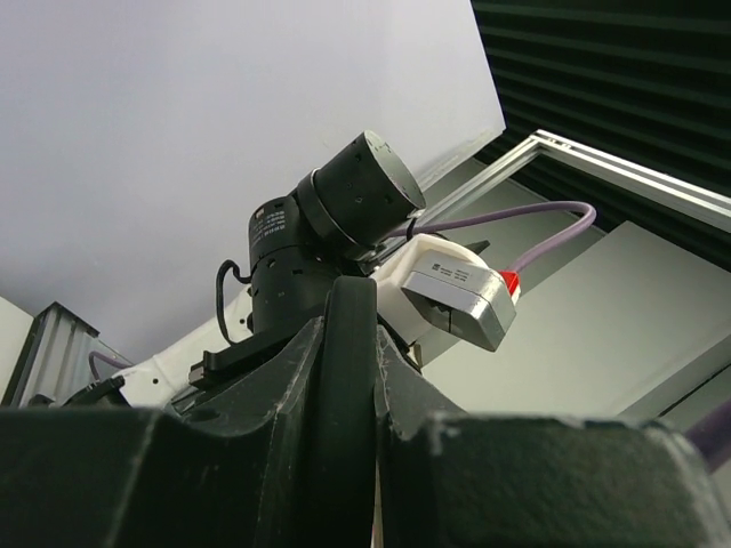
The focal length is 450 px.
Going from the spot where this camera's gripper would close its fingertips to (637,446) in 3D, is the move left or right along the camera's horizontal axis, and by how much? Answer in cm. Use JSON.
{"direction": "right", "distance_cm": 2.6}

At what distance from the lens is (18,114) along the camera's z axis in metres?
0.606

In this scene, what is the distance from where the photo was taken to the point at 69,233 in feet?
2.327

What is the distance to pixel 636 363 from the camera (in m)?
2.228

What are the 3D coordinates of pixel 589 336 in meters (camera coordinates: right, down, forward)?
(1.235, 0.311, 2.430)

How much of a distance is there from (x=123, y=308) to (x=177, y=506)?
889 millimetres

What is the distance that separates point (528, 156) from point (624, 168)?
204mm

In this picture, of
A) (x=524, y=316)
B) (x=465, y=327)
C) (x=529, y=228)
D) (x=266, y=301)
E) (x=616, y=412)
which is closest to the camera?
(x=465, y=327)

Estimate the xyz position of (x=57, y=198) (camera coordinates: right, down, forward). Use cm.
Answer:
(-46.5, -12.3, 67.6)

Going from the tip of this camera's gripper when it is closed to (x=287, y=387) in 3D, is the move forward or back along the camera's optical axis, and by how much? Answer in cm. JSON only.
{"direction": "back", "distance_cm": 6.0}

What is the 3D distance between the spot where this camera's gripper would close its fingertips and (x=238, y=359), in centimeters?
8.5

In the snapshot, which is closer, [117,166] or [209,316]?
[117,166]

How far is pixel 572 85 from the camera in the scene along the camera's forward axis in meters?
2.518

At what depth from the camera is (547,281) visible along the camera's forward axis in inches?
109.90

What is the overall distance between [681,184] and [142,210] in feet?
2.771

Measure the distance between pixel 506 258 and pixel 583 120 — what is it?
3.268ft

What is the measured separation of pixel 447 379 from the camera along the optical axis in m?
2.645

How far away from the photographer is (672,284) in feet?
7.921

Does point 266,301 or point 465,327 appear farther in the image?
point 266,301

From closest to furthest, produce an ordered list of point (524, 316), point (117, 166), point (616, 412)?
point (117, 166) < point (616, 412) < point (524, 316)

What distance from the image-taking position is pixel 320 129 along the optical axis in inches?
32.10

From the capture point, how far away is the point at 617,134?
8.056 feet

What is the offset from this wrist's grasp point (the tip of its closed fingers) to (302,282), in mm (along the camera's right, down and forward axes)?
(-28, -15, 93)

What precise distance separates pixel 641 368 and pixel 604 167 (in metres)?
1.860

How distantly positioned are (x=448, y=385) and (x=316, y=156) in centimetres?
205.4

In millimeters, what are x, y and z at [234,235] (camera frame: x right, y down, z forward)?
(-240, -81, 840)

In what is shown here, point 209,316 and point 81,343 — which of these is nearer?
point 81,343
